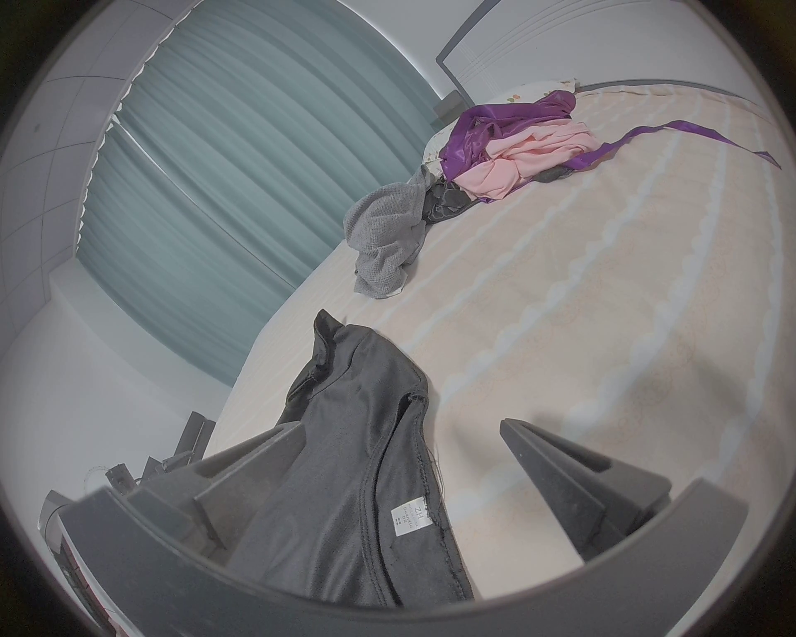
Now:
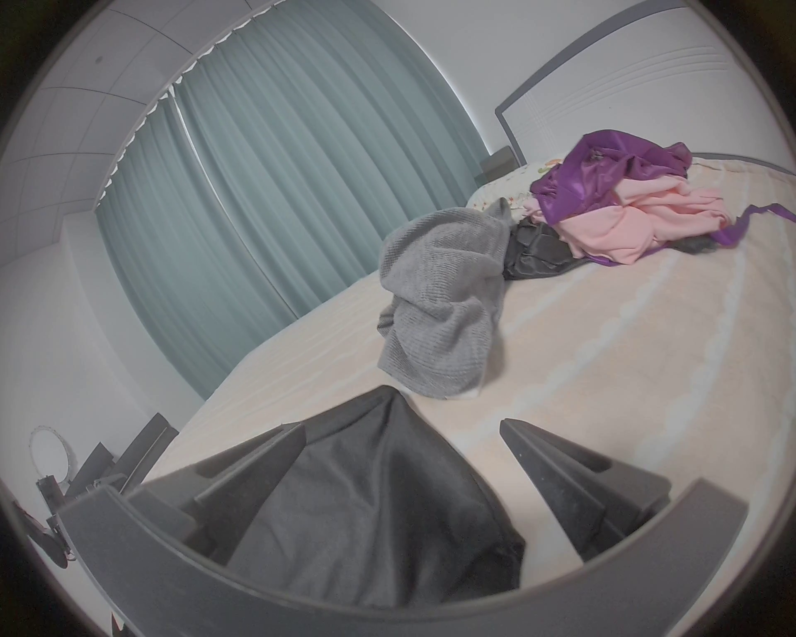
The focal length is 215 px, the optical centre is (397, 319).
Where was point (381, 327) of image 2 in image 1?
[357, 272]
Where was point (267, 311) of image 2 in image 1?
[267, 290]
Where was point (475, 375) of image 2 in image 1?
[396, 280]
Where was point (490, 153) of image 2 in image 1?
[441, 98]
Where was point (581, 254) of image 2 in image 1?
[474, 197]
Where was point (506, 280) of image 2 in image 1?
[428, 224]
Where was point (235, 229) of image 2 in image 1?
[217, 225]
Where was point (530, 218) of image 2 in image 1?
[442, 177]
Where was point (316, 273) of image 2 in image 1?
[301, 244]
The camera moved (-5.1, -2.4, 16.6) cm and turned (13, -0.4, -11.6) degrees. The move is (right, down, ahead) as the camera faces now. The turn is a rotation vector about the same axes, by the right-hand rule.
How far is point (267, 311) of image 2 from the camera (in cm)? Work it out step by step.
Same point in image 1: (267, 290)
Lens distortion: too large to triangulate
Depth by eye ≈ 142.6 cm
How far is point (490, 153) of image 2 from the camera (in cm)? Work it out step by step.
Same point in image 1: (441, 98)
Lens distortion: too large to triangulate
Depth by eye ≈ 111.7 cm
